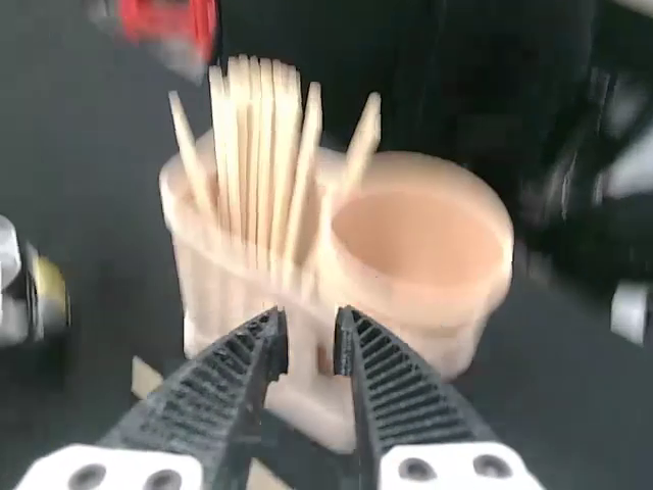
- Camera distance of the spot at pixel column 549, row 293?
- Estimated at 0.400 m.
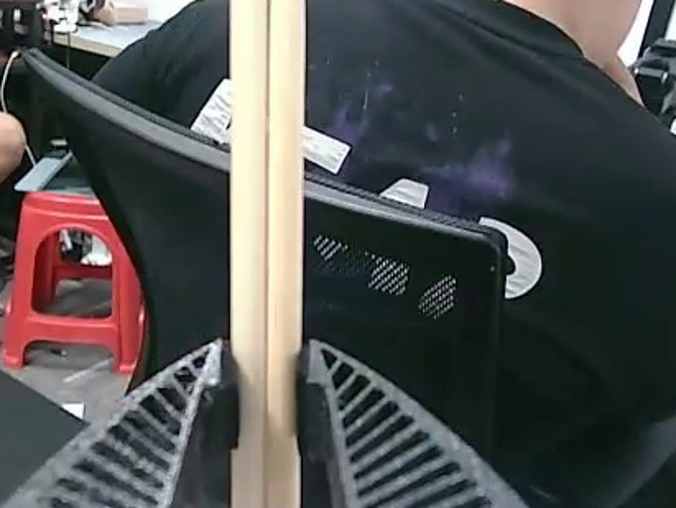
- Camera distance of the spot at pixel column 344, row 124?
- Estimated at 0.469 m.
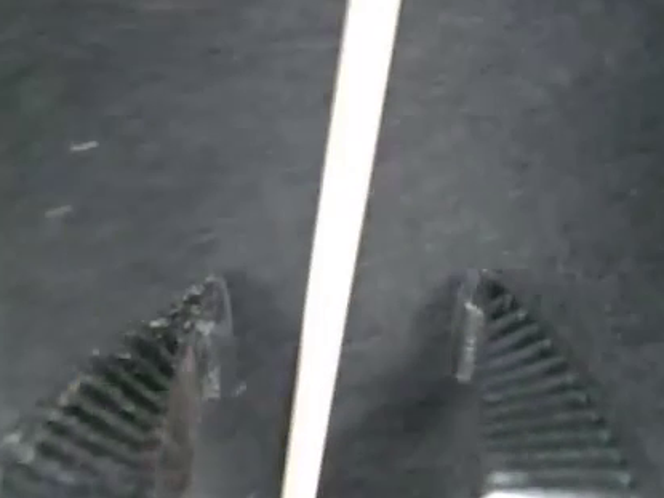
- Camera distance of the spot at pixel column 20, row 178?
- Estimated at 0.113 m.
